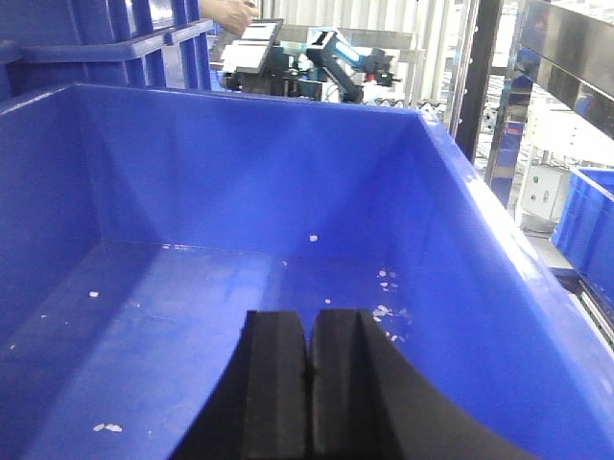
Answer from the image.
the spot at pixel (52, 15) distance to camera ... 46.7 cm
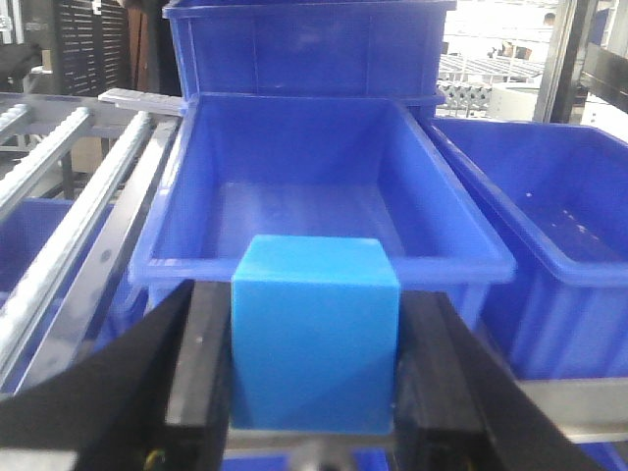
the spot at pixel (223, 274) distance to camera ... 39.9 cm
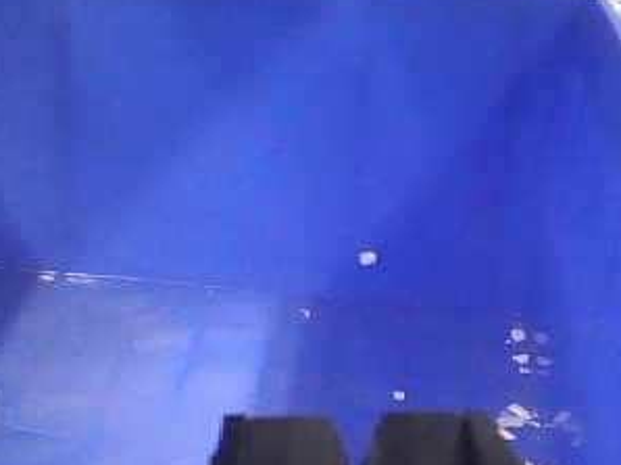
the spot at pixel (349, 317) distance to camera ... 51.0 cm
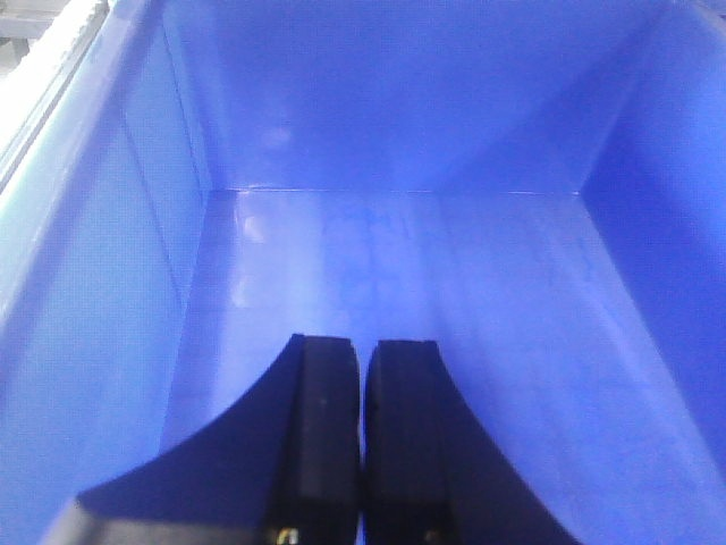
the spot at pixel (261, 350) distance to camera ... 35.0 cm
